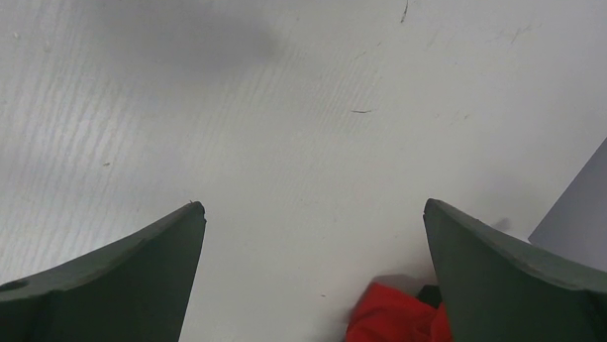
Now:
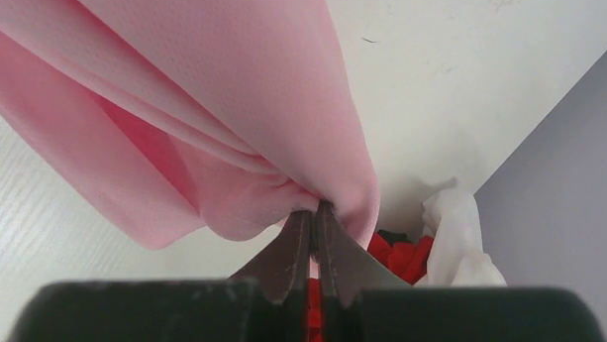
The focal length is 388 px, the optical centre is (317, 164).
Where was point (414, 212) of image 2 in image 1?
hidden
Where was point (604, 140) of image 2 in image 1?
out of view
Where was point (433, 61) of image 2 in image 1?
[445, 112]
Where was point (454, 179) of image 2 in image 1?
[504, 221]
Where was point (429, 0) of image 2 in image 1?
[423, 54]
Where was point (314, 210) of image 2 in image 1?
moved
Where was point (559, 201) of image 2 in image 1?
out of view
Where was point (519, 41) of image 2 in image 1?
[552, 64]
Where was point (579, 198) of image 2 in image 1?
out of view
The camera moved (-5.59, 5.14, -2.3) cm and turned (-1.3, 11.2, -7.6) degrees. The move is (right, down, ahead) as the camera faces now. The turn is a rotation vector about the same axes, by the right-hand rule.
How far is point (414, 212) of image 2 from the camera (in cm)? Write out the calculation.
In image 1: hidden, so can't triangulate
Depth by eye ≈ 44.9 cm
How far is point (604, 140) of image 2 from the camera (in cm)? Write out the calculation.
In image 1: out of view, so can't triangulate
Depth by eye ≈ 46.3 cm
